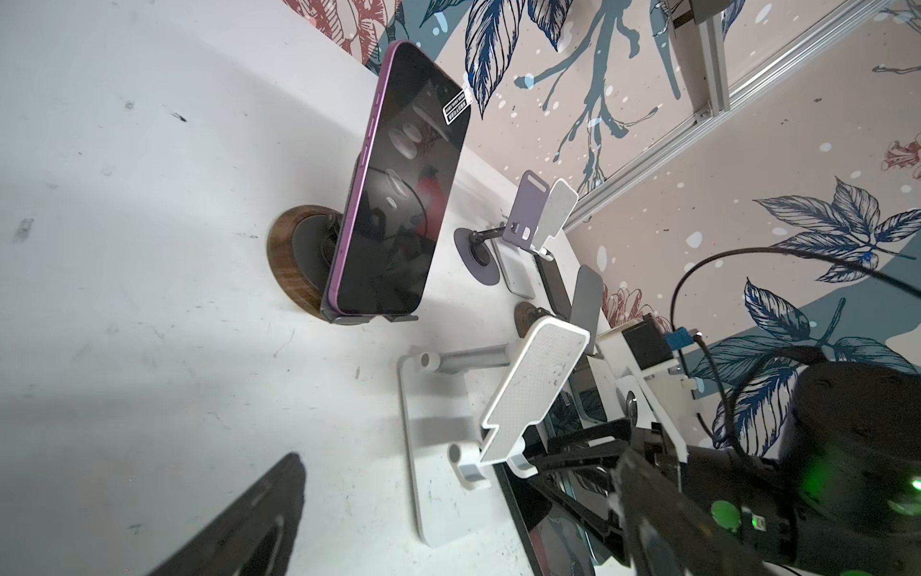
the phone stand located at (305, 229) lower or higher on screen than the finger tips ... Higher.
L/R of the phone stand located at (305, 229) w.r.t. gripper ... Left.
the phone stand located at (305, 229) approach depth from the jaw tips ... 16 centimetres.
